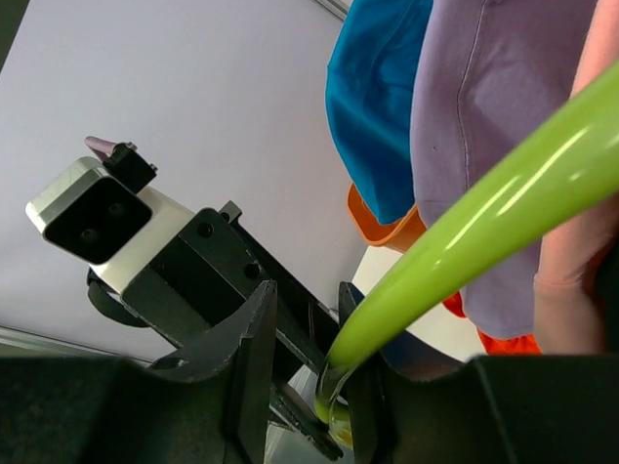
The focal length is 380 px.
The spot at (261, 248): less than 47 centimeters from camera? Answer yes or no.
yes
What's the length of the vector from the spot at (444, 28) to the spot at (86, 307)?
95.0 centimeters
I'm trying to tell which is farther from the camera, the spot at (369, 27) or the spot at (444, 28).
the spot at (369, 27)
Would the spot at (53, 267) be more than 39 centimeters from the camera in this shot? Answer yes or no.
yes
